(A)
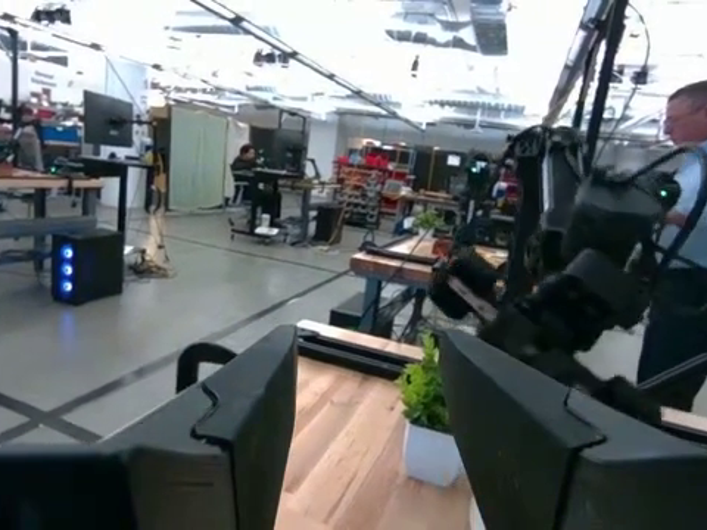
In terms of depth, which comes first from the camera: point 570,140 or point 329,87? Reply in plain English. In this photo, of point 570,140 and point 329,87, the one closer to the camera is point 570,140.
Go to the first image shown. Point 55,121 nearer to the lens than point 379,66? Yes.
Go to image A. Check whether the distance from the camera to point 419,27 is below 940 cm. Yes.
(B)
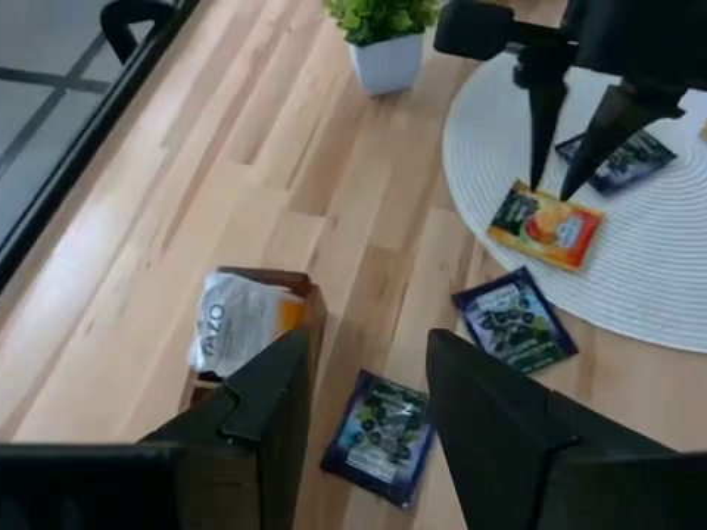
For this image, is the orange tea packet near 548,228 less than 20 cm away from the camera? No.
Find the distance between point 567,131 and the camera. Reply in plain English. Point 567,131 appears at a camera distance of 45 cm.
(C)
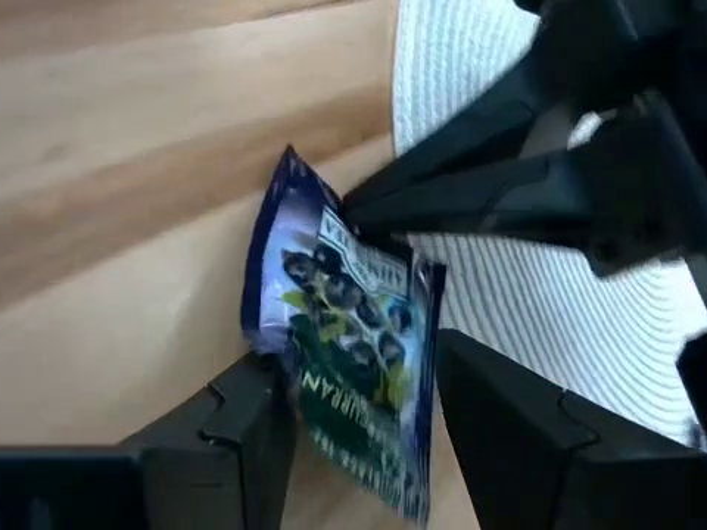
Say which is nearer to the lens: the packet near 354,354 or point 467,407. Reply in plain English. Checking the packet near 354,354 against point 467,407, the one with less depth is point 467,407.
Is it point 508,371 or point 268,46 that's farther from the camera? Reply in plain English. In terms of distance to the camera, between point 508,371 and point 268,46 the larger belongs to point 268,46.
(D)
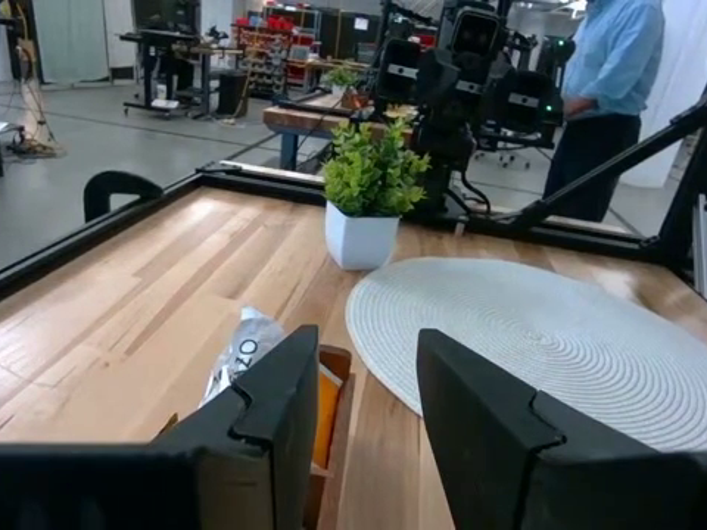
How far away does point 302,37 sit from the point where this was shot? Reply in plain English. Point 302,37 has a depth from the camera of 440 cm.
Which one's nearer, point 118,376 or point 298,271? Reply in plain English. The nearer to the camera, of point 118,376 and point 298,271, is point 118,376.
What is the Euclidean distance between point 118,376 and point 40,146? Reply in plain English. Between point 118,376 and point 40,146, the distance is 402 cm.
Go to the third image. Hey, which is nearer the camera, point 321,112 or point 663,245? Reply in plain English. Comparing how far point 321,112 and point 663,245 are from the camera, the nearer is point 663,245.
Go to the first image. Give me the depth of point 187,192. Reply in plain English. Seen from the camera, point 187,192 lies at a depth of 497 cm.
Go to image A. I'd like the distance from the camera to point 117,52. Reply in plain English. The camera sees point 117,52 at a depth of 507 cm.
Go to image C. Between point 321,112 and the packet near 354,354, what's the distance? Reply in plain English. The actual distance between point 321,112 and the packet near 354,354 is close to 7 cm.
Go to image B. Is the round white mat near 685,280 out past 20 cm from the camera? Yes.
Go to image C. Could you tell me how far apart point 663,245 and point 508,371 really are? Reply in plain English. Point 508,371 lies at a distance from point 663,245 of about 5 cm.
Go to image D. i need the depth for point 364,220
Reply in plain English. The camera is separated from point 364,220 by 53 cm.
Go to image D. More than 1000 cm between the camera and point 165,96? No.
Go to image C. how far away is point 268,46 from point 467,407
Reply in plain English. The real-world distance between point 467,407 and point 268,46 is approximately 11 cm.
